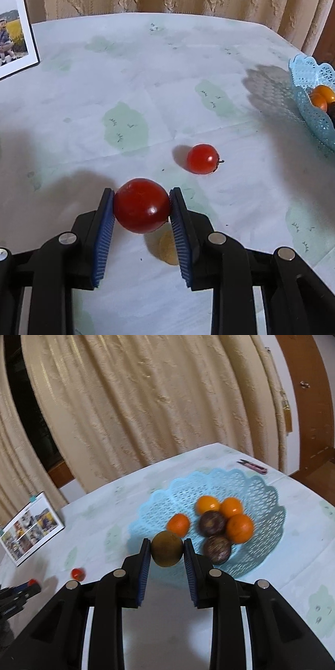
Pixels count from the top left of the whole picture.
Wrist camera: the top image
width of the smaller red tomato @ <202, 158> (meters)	0.030
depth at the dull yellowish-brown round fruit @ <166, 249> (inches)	5.5
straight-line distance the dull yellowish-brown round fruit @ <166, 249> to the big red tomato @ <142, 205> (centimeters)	5.3
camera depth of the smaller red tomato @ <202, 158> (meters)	0.191
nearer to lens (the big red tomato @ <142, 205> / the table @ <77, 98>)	big red tomato
